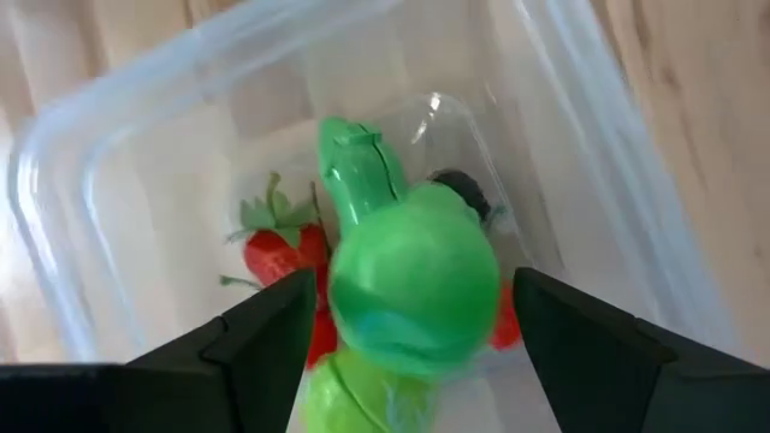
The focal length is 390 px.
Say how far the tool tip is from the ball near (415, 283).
Around 0.2 inches.
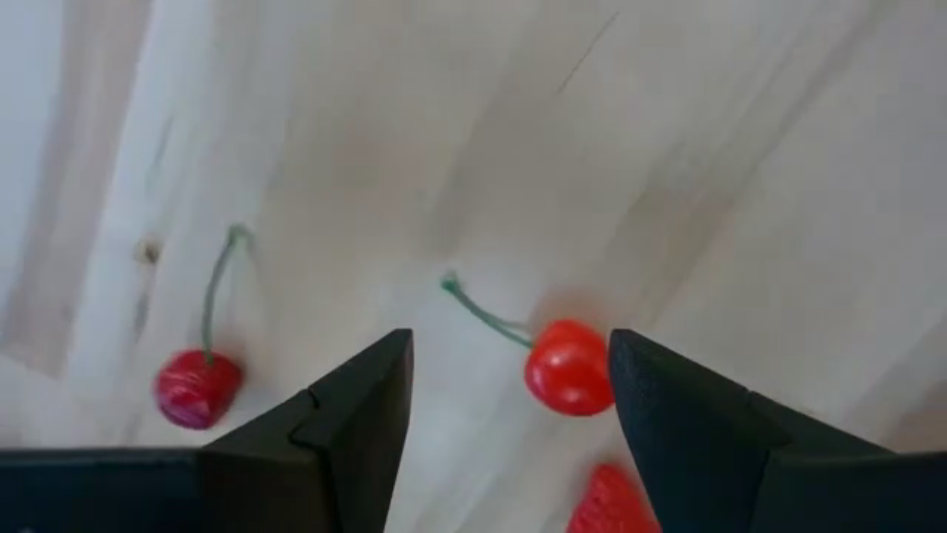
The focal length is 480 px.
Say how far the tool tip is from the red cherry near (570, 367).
Around 0.7 inches.
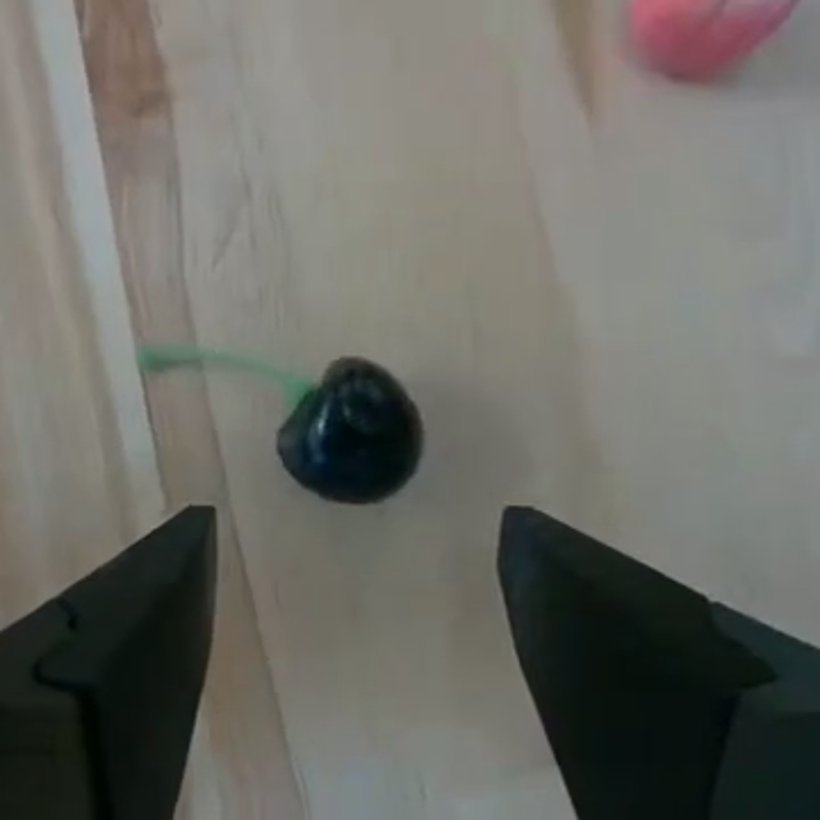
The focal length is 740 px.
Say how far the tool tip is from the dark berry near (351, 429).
Around 1.1 inches.
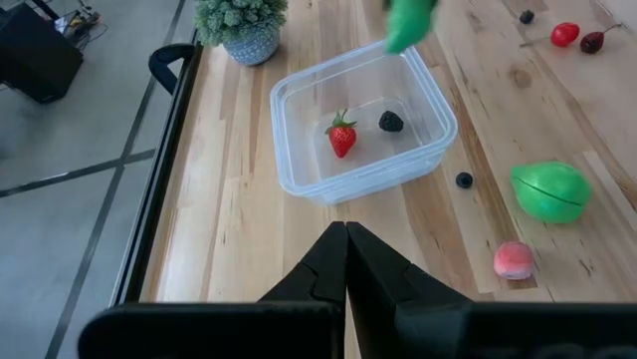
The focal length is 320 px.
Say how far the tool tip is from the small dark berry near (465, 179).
Around 9.4 inches.
